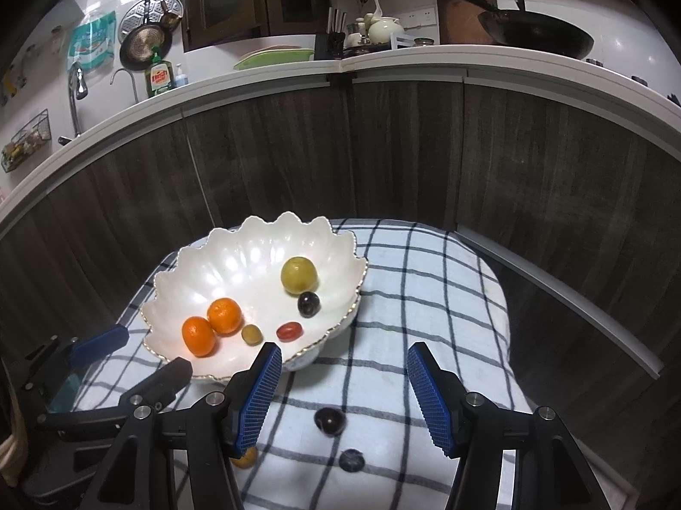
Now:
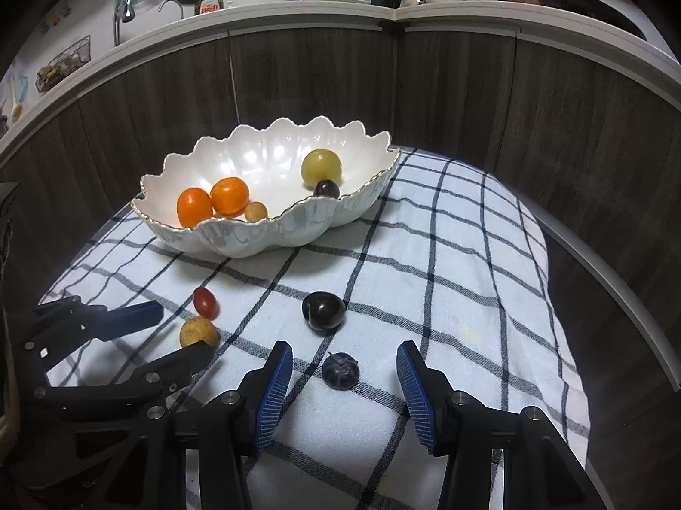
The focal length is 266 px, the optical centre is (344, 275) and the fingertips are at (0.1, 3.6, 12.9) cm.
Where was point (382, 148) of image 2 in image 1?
[350, 250]
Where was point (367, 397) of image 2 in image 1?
[373, 473]
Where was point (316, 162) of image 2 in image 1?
[294, 272]
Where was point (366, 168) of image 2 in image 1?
[339, 268]
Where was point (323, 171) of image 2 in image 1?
[302, 280]
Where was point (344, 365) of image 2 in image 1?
[353, 458]
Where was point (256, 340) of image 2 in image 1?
[286, 447]
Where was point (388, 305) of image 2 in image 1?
[376, 404]
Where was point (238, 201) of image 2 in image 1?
[234, 322]
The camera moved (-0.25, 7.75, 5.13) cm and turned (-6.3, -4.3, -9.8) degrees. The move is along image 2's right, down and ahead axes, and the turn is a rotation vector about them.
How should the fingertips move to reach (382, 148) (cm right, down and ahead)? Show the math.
In image 1: (350, 250)
Lens distortion: too large to triangulate
Depth by eye ≈ 26.4 cm
Right of the camera ≈ 4.2 cm
Down from the camera ≈ -13.9 cm
Offset = (right, down, depth) - fingertips = (4.2, -13.9, 26.4) - (0.1, 3.6, 12.9) = (4.1, -17.5, 13.5) cm
Between the fingers? no
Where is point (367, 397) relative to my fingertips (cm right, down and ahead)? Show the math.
In image 1: (373, 473)
Lens distortion: too large to triangulate
Depth by eye ≈ 13.6 cm
Right of the camera ≈ 1.3 cm
Down from the camera ≈ 6.7 cm
Offset = (right, down, depth) - fingertips = (1.3, 6.7, 13.6) - (0.1, 3.6, 12.9) = (1.2, 3.1, 0.7) cm
Between the fingers? no
